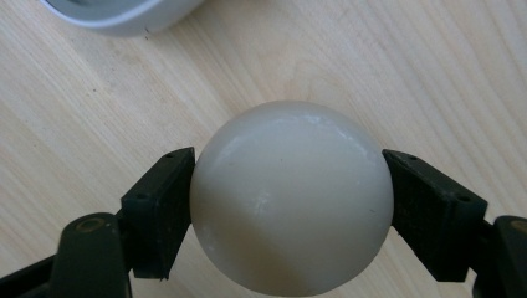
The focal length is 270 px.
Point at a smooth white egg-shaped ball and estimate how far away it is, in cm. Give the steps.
Location: (291, 194)
Edges: (190, 198), (392, 198)
Size in pixels = 392 - 190 = 202 px
Real size ≈ 5.9 cm
Depth = focal length × real size / size in pixels = 270 × 5.9 / 202 = 7.9 cm
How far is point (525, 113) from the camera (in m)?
0.17
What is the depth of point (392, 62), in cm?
15.8
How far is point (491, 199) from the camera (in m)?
0.18
